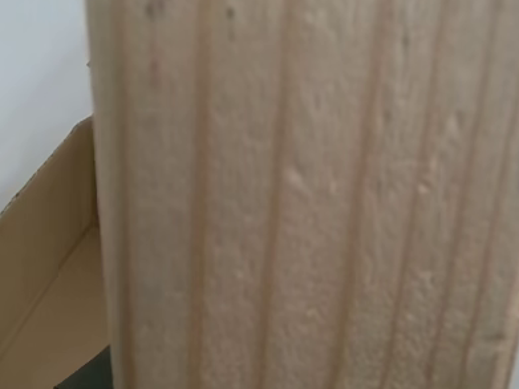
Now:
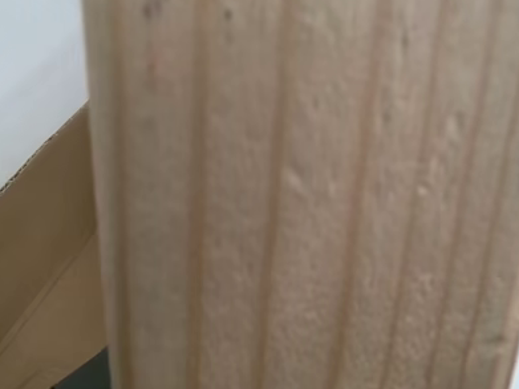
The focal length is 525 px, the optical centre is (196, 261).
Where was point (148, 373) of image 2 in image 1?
moved
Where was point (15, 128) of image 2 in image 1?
out of view
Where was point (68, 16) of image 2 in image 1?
[30, 43]
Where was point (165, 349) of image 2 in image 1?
moved
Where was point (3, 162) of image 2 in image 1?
out of view
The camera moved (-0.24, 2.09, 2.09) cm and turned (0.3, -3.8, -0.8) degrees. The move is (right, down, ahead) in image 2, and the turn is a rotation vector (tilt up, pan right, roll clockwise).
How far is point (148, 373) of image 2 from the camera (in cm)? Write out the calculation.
In image 1: it moved, so can't triangulate
Depth by eye ≈ 5.3 cm
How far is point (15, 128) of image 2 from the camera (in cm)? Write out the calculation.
In image 1: out of view, so can't triangulate
Depth by eye ≈ 38.8 cm
